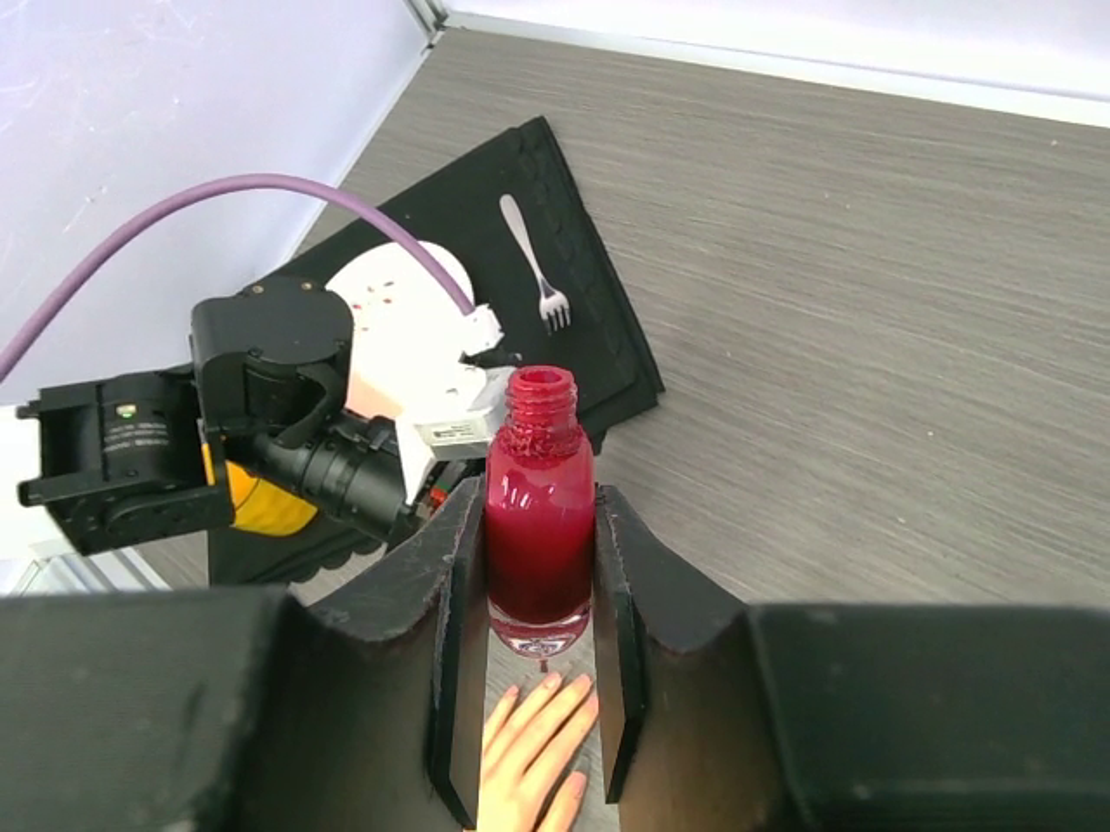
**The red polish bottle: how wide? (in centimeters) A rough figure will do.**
2cm

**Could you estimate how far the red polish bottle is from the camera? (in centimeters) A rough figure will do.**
12cm

